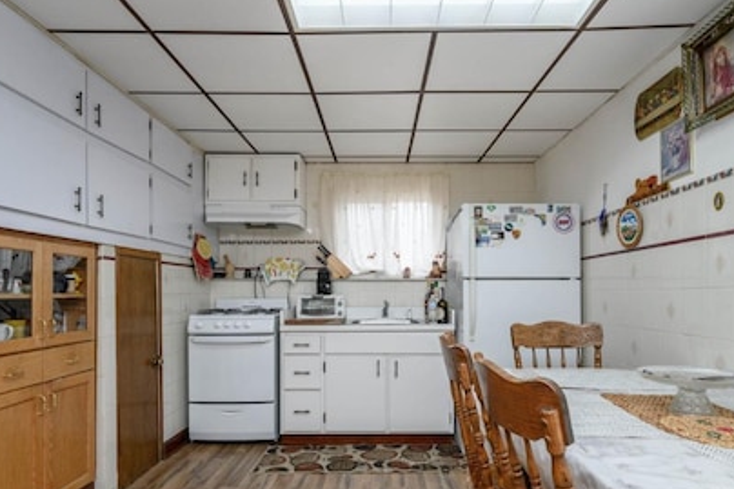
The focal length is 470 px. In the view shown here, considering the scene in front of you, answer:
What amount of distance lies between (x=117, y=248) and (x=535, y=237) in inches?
107

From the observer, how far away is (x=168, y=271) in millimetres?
3552

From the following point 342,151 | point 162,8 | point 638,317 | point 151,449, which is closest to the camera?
point 162,8

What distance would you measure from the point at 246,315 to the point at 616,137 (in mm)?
2887

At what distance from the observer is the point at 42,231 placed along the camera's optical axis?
7.49ft

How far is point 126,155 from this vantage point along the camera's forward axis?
9.92ft

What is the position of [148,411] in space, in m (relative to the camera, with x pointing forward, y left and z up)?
(3.11, 1.47, -1.14)

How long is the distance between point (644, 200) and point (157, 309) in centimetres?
319

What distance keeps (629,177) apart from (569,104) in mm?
654

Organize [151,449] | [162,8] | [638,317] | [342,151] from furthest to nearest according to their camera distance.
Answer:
[342,151] → [151,449] → [638,317] → [162,8]

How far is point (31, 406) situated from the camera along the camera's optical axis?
85.8 inches

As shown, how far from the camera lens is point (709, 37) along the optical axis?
206 centimetres

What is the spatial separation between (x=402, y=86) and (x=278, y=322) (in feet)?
6.71

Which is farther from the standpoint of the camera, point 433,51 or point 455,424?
point 455,424

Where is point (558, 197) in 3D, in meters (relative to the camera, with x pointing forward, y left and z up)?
(3.80, -1.56, 0.37)

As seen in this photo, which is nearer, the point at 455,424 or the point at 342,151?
the point at 455,424

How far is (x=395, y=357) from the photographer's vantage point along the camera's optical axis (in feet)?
11.8

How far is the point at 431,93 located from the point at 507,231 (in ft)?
3.59

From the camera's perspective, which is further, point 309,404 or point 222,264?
point 222,264

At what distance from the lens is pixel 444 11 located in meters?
2.17

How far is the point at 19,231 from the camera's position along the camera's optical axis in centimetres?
215

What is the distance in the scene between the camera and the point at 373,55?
248 cm

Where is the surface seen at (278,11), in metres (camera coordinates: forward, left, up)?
(2.15, 0.38, 0.99)
